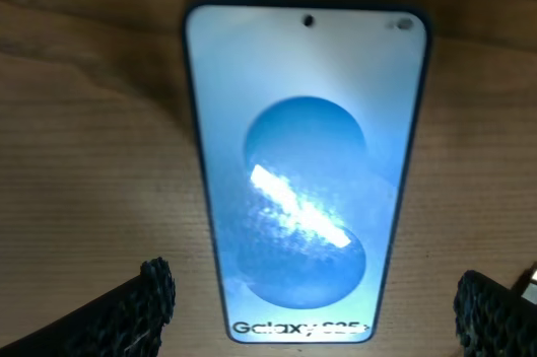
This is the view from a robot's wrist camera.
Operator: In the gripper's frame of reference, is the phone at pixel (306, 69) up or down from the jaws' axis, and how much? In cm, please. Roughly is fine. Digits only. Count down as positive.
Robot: -6
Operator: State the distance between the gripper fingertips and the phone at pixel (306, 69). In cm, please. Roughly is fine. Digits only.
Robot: 7
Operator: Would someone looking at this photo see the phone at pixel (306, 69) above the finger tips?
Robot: yes
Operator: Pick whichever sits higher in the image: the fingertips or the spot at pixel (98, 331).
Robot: the fingertips
